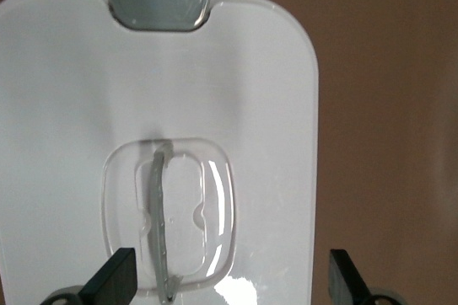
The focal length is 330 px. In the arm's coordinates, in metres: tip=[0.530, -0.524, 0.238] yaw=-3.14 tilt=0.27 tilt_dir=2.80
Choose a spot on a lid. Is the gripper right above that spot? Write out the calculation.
Lid: pixel (164, 144)
Going straight down, the gripper lands at: (208, 202)
Offset right in the picture ≈ -0.030 m
Offset up in the picture ≈ 0.049 m
Picture right, in the arm's axes = (cos(yaw), sin(yaw)) = (cos(-3.14), sin(-3.14)) = (-1.000, -0.002)
Picture up, in the arm's axes = (-sin(yaw), cos(yaw)) = (0.002, -1.000)
Move = offset right × picture right + offset up × picture up = -0.030 × (-1.000, -0.002) + 0.049 × (0.002, -1.000) = (0.030, -0.049) m
Goal = tip + move = (0.530, -0.524) + (0.030, -0.049) = (0.560, -0.573) m
Length of the move = √(0.030² + (-0.049)²) = 0.057 m
Lined up (within 0.02 m)? 0.057 ≥ 0.02, so no
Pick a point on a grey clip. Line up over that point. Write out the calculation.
Grey clip: pixel (144, 5)
Going straight down, the gripper lands at: (208, 202)
Offset right in the picture ≈ -0.037 m
Offset up in the picture ≈ 0.142 m
Picture right, in the arm's axes = (cos(yaw), sin(yaw)) = (cos(-3.14), sin(-3.14)) = (-1.000, -0.002)
Picture up, in the arm's axes = (-sin(yaw), cos(yaw)) = (0.002, -1.000)
Move = offset right × picture right + offset up × picture up = -0.037 × (-1.000, -0.002) + 0.142 × (0.002, -1.000) = (0.037, -0.142) m
Goal = tip + move = (0.530, -0.524) + (0.037, -0.142) = (0.567, -0.666) m
Length of the move = √(0.037² + (-0.142)²) = 0.147 m
Already lined up (within 0.02 m)? 0.147 ≥ 0.02, so no
